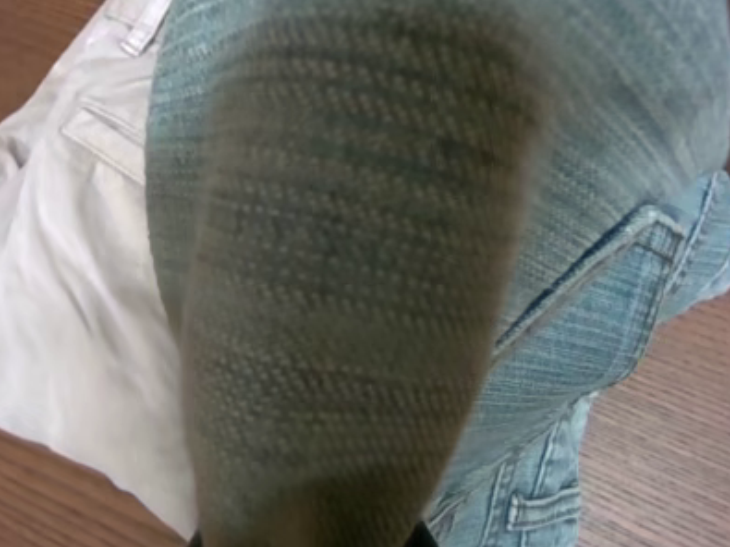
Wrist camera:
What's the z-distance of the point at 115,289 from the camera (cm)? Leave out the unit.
28.1
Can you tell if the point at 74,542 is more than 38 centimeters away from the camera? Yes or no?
No.
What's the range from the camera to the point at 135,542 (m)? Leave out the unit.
0.300
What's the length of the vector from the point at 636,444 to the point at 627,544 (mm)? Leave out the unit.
45
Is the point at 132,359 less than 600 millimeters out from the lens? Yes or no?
Yes.
